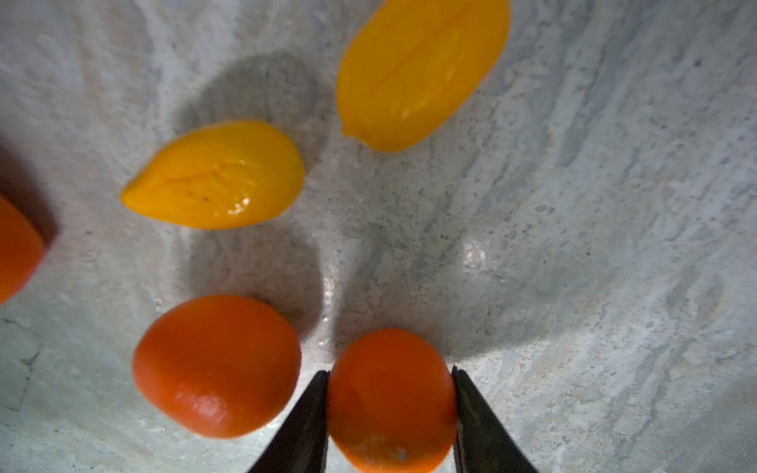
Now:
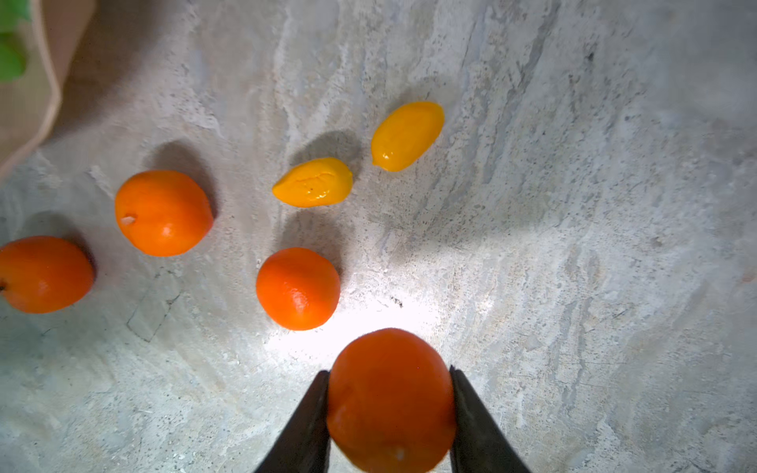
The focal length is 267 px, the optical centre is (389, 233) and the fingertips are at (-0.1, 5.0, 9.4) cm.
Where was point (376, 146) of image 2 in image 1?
[348, 96]
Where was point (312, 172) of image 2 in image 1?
[199, 161]
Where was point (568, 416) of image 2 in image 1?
[618, 466]
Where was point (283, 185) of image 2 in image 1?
[142, 191]
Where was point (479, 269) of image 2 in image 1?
[529, 305]
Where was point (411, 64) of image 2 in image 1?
out of view
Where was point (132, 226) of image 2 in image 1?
out of view
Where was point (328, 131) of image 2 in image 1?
[243, 56]
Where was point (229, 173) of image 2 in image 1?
[54, 150]
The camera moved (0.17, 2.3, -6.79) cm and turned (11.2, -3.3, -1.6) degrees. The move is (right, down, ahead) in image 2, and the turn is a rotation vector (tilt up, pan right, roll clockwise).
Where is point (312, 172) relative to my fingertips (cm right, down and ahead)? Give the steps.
Same point in image 1: (199, 161)
Lens distortion: small
Corrected for the turn = (199, 161) rotated by (-11.2, 3.3, 1.6) degrees = (228, 212)
Disparity in x = 228 - 312 = -84 px
Pixels from centre = 228 - 389 = -161 px
Depth = (focal length * move right - pixels from centre * move ahead) / disparity = (267 * 0.17 - (-161) * (-6.79)) / (-84) = (45.39 - 1093.19) / (-84) = -1047.8 / (-84) = 12.5 cm
Right of the camera: about -3.6 cm
Down from the camera: about -2.6 cm
From the fingertips = (right, down, depth) - fingertips = (-3.6, -2.6, 12.5) - (-0.1, 5.0, 9.4) = (-3.5, -7.6, 3.1) cm
Between the fingers? no
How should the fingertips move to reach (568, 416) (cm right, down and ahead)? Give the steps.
Same point in image 1: (618, 466)
Lens distortion: small
Corrected for the turn = (618, 466) rotated by (-11.2, 3.3, 1.6) degrees = (699, 609)
Disparity in y = 609 - 416 = 193 px
Pixels from centre = 609 - 233 = 376 px
Depth = (focal length * move down - pixels from centre * move ahead) / disparity = (267 * 2.3 - 376 * (-6.79)) / 193 = (614.1 - (-2553.04)) / 193 = 3167.14 / 193 = 16.4 cm
Right of the camera: about 11.0 cm
Down from the camera: about 10.6 cm
From the fingertips = (right, down, depth) - fingertips = (11.0, 10.6, 16.4) - (-0.1, 5.0, 9.4) = (11.1, 5.6, 7.0) cm
Between the fingers? no
